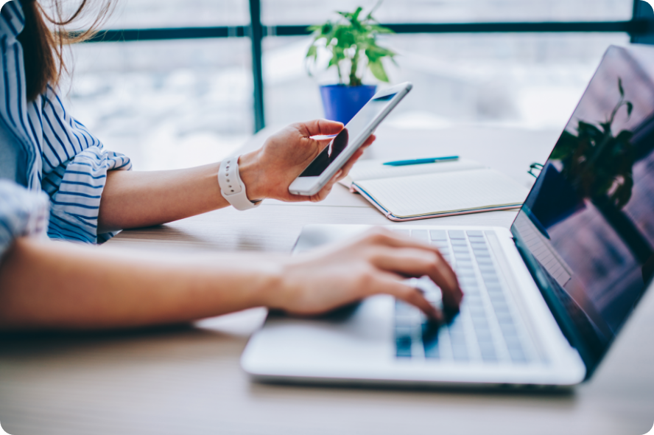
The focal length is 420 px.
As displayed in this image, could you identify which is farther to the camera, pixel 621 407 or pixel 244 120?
pixel 244 120

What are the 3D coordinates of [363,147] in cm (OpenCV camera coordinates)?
(5, -10, 61)

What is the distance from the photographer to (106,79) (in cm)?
224

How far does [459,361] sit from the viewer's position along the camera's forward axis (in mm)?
309

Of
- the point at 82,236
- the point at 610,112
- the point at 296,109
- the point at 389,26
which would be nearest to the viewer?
the point at 610,112

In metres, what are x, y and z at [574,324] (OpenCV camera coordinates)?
(0.20, 0.09, 0.34)

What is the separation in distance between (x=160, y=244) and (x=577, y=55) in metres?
2.06

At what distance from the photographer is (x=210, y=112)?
2.35m

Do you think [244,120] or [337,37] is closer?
[337,37]

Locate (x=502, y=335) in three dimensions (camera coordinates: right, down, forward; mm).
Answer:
(142, 95, 341)

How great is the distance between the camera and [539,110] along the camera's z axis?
223 centimetres

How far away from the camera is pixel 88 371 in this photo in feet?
1.07

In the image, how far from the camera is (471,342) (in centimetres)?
33

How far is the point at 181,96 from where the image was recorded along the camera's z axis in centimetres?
235

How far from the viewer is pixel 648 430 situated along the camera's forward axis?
273 millimetres

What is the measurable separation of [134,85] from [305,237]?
7.12ft

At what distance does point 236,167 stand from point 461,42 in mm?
1674

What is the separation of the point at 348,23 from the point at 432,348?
3.12 ft

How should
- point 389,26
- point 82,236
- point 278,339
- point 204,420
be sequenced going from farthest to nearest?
point 389,26
point 82,236
point 278,339
point 204,420

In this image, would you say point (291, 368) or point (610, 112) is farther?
point (610, 112)

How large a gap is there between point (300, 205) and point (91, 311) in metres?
0.44

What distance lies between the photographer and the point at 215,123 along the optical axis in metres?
2.35

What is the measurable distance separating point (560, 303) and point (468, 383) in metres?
0.14
